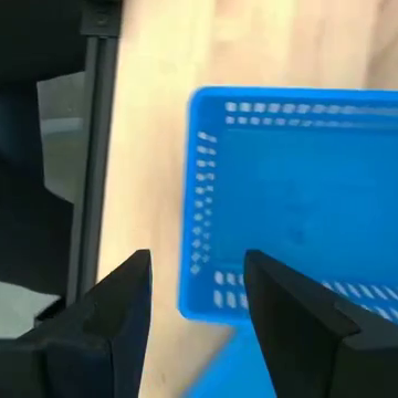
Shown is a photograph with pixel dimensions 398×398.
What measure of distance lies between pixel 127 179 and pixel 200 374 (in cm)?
13.6

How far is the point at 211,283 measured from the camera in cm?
19.8

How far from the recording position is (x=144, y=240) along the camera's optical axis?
0.747ft

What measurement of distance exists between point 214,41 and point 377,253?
0.520ft

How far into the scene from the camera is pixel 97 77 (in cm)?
21.8

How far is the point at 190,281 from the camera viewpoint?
0.175 m

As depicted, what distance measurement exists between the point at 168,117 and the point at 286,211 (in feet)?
0.300

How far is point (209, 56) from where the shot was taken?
0.704 ft

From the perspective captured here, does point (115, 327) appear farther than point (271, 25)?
No

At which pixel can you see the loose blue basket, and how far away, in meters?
(348, 199), 0.218 meters

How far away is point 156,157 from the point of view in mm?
222

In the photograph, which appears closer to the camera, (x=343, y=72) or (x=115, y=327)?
(x=115, y=327)

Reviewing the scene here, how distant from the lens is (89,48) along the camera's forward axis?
21.4 centimetres

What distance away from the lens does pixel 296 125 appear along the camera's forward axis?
0.208 m

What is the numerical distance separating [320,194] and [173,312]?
11.7 centimetres

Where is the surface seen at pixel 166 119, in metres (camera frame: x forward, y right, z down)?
(0.220, -0.020, -0.049)

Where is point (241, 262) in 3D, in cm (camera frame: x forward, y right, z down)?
(22.4, 2.6, 3.9)
